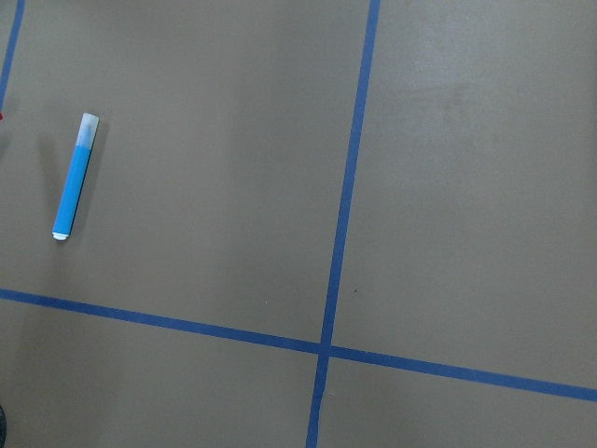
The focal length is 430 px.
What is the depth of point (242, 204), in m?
0.42
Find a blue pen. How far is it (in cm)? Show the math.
Pixel: (65, 217)
Endpoints: (59, 239), (91, 115)
Apparent size = √((91 − 59)² + (239 − 115)²) = 128 px
Physical size ≈ 13.2 cm
Depth = focal length × physical size / apparent size = 430 × 13.2 / 128 = 44.3 cm
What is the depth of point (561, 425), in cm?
36.0
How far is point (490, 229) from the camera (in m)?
0.39
